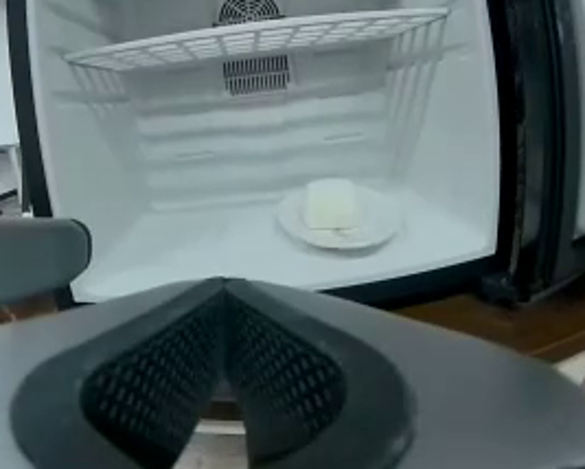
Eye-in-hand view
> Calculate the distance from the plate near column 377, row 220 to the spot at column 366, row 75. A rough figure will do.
Just about 8 inches.
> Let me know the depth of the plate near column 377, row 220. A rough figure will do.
Close to 14 inches.
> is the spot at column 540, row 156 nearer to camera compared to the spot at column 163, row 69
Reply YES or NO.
YES
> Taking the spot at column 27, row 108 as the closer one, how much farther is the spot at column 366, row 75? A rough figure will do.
9 inches more distance.
